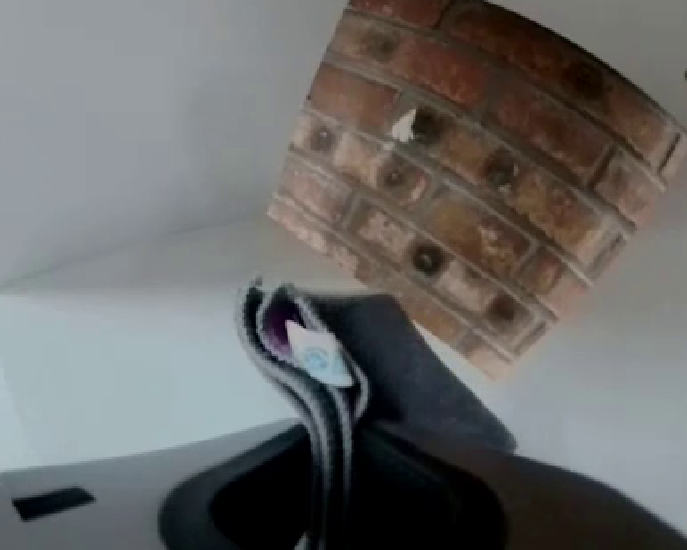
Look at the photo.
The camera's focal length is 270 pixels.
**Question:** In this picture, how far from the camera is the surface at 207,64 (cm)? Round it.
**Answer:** Close to 12 centimeters.

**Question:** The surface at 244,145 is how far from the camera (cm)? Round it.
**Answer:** 18 centimeters, roughly.

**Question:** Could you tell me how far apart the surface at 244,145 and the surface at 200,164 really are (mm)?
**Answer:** approx 38 millimeters

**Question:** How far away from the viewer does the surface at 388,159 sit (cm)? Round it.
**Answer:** 27 centimeters.

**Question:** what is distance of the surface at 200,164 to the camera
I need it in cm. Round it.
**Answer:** It's roughly 16 centimeters from the lens.

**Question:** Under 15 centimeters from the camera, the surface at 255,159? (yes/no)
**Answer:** no

